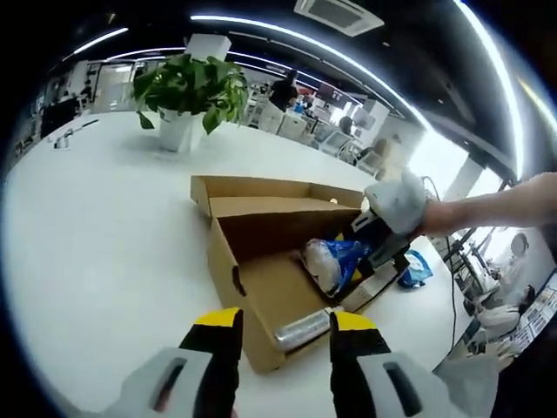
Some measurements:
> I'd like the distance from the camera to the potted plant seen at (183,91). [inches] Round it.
11 in
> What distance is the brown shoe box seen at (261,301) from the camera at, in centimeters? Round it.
22 cm
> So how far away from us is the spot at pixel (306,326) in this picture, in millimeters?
188 mm
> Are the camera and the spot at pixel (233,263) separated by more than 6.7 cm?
yes
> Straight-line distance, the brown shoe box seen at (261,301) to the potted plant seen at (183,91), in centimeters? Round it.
45 cm
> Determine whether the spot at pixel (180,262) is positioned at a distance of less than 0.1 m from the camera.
no
